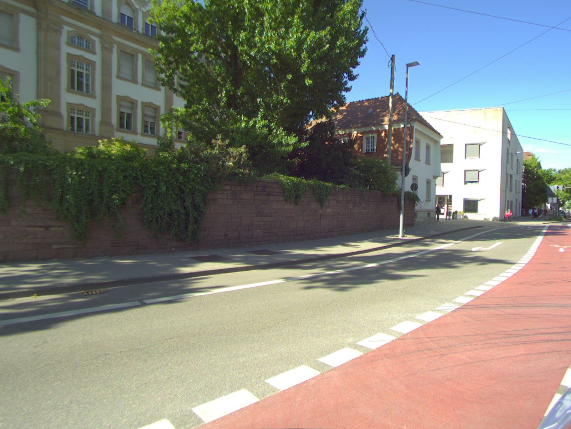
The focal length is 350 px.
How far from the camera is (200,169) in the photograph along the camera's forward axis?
11.1m

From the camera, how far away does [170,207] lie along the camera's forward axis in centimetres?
1039

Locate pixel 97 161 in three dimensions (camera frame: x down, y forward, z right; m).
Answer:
(-1.34, 9.53, -4.95)

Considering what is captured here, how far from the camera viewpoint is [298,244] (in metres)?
13.5

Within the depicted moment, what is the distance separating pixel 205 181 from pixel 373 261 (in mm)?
5698

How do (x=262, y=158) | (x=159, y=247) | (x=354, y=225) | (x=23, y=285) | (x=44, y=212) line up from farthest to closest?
(x=354, y=225) > (x=262, y=158) > (x=159, y=247) > (x=44, y=212) > (x=23, y=285)

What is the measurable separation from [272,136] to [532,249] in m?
11.6

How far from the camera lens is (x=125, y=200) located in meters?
9.83

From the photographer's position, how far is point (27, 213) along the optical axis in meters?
8.84

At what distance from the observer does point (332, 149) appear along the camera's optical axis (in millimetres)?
21001

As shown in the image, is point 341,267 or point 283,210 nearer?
point 341,267

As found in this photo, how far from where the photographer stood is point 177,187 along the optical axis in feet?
34.7

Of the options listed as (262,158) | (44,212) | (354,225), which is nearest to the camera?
(44,212)

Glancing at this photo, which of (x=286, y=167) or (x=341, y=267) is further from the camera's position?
(x=286, y=167)

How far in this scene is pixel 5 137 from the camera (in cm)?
1045

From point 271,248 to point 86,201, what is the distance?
5600mm

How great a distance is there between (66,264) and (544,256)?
1394cm

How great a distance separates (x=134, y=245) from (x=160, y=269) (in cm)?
234

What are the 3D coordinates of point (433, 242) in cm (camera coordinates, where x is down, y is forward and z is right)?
(124, 1634, 689)

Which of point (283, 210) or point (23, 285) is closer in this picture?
point (23, 285)

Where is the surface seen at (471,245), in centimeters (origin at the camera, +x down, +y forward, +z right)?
(127, 1489, 797)

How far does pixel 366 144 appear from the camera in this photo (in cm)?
2943

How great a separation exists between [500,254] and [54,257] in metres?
13.6
